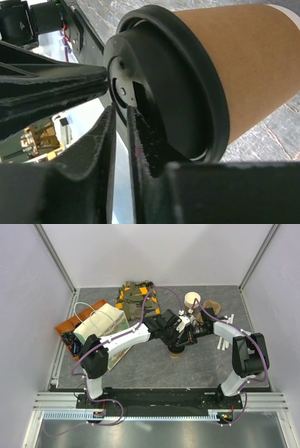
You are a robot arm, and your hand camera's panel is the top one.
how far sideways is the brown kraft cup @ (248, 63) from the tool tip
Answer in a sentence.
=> The side offset from the fingertips to the brown kraft cup @ (248, 63) works out to 5.9 cm right.
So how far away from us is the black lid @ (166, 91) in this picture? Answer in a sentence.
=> The black lid @ (166, 91) lies at roughly 11.3 cm from the camera.
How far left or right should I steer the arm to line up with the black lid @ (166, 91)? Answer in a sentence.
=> The left-right offset of the black lid @ (166, 91) with respect to the end effector is 1.8 cm right.
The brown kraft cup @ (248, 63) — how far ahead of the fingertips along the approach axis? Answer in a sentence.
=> Projected onto the approach axis, the distance from the fingertips to the brown kraft cup @ (248, 63) comes to 0.6 cm.
